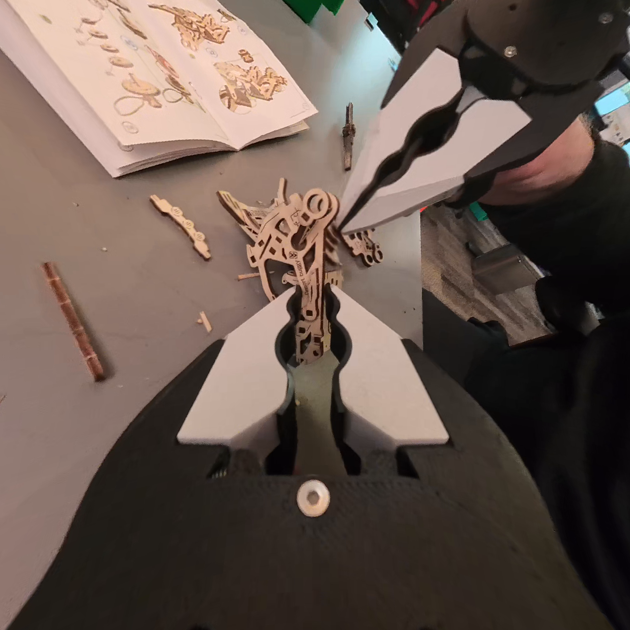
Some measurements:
Of the point at [178, 399] and the point at [332, 182], the camera is farther from the point at [332, 182].
Of the point at [275, 234] and the point at [343, 481], the camera is closer to the point at [343, 481].
As for the point at [399, 82] and the point at [550, 402], the farther away is the point at [550, 402].
In camera coordinates, the point at [152, 56] has a depth of one hundred fifty-seven millimetres.
The straight-line distance between the point at [343, 481] and the point at [550, 402] is two hundred thirty-seven millimetres.
